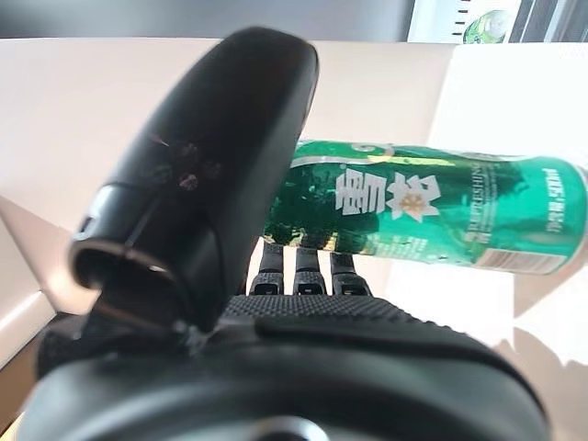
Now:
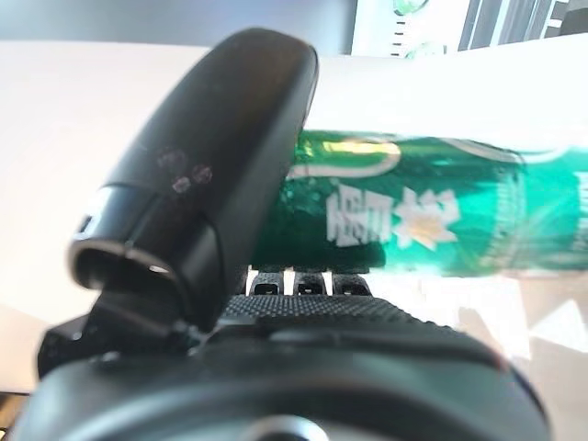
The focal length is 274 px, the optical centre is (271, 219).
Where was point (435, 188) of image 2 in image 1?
[421, 174]
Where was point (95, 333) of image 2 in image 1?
on the gripper
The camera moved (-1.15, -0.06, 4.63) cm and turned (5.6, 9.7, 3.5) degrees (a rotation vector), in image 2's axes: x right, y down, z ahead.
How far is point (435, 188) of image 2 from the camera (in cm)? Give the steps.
Match in image 1: (421, 174)
Lens distortion: small
With the camera's turn undone = (421, 174) rotated by (-5.6, -9.7, -3.5) degrees = (362, 196)
Parallax in x = 362 − 435 = -73 px
Pixels from centre = 362 − 271 = 91 px
Depth = (focal length × move right − pixels from centre × move ahead) ÷ parallax = (274 × (-1.15) − 91 × 4.63) ÷ (-73) = (-315.1 − 421.33) ÷ (-73) = -736.43 ÷ (-73) = 10.1 cm
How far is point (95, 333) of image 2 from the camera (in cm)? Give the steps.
Match in image 1: it moves with the camera, so can't triangulate
Estimated depth ≈ 5.3 cm
